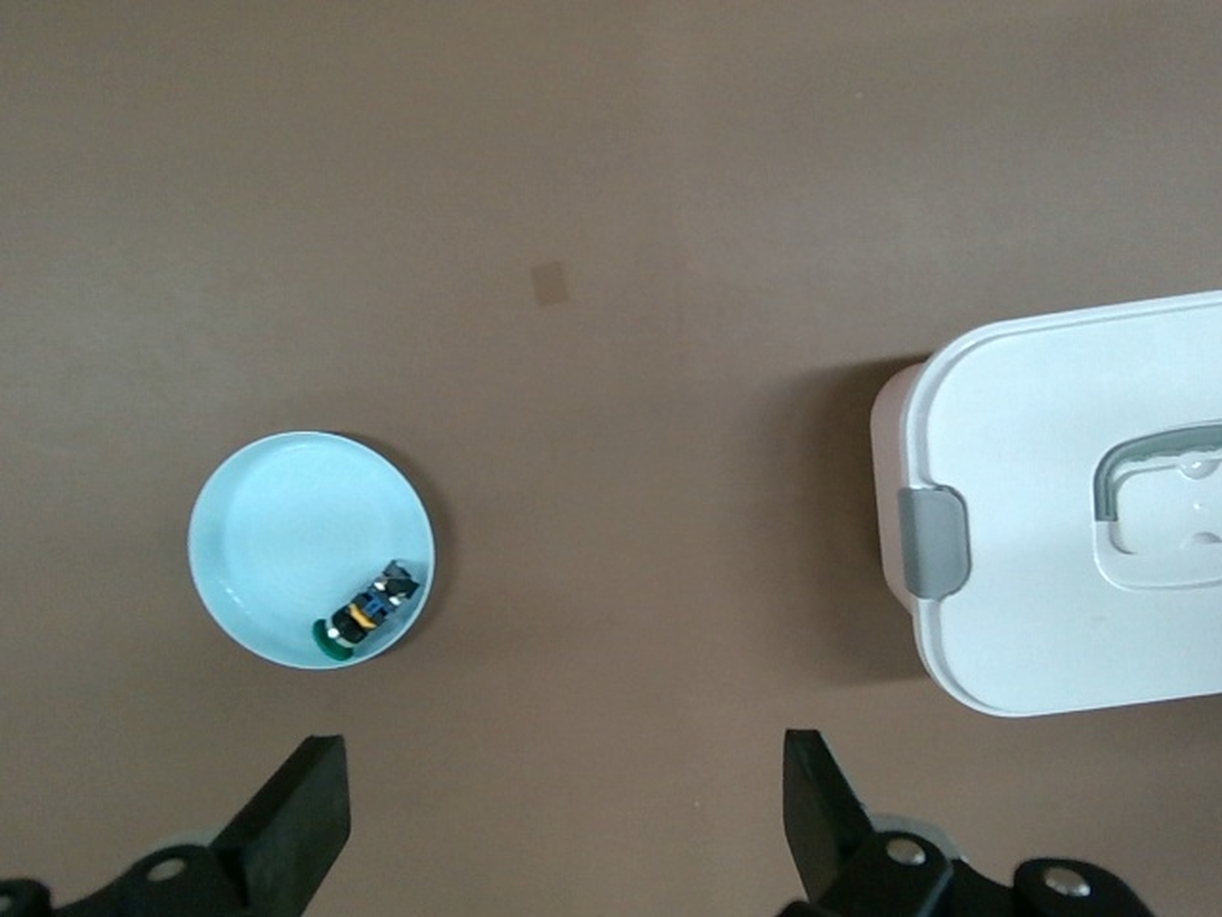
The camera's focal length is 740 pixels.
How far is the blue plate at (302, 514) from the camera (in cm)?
56.5
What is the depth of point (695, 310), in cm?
55.7
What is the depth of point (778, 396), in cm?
56.5
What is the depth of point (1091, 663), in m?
0.433
